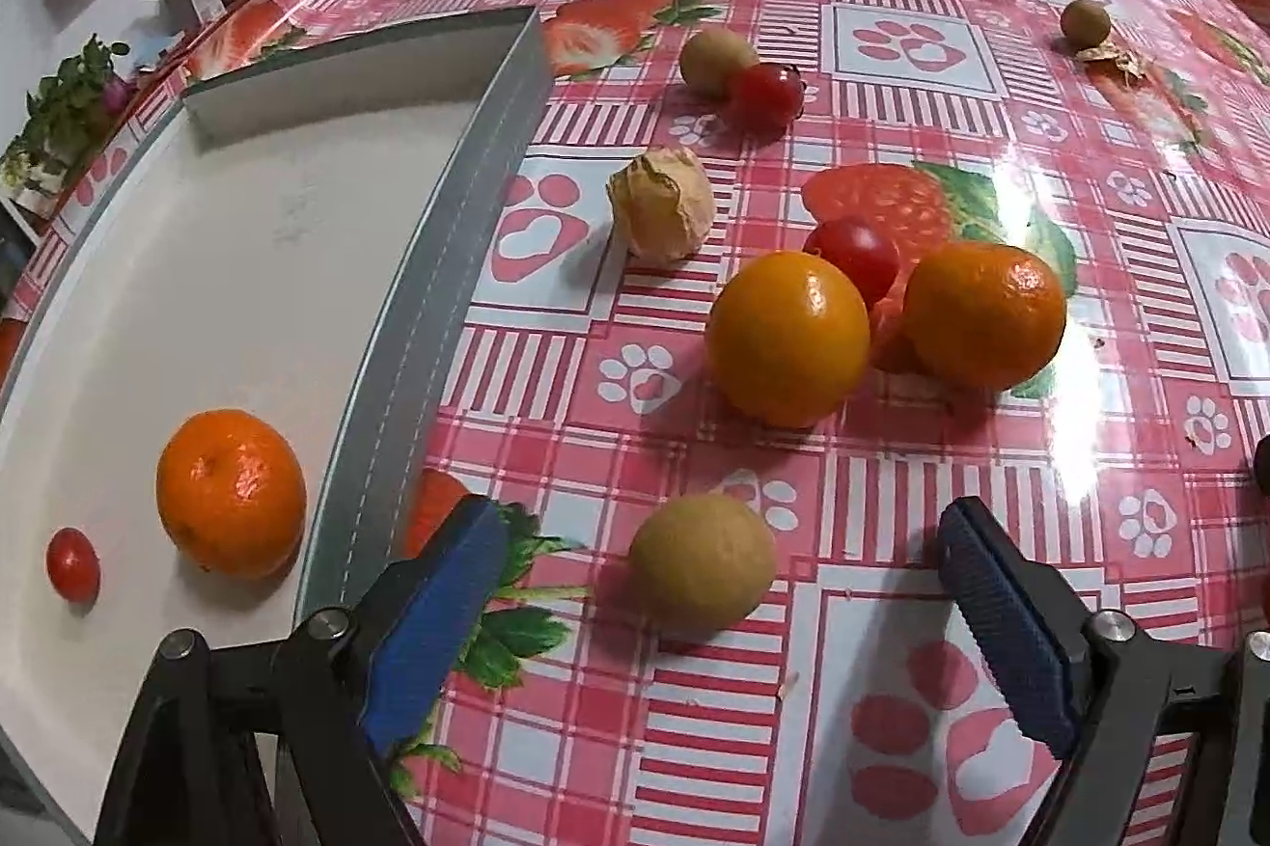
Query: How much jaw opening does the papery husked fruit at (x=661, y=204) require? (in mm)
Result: I'd say 27 millimeters.
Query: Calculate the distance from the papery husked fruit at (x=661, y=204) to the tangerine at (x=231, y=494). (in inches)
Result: approx 4.7 inches
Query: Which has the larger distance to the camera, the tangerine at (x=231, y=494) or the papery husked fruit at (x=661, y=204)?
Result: My answer is the papery husked fruit.
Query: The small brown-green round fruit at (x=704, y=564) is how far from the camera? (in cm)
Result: Roughly 9.6 centimeters from the viewpoint.
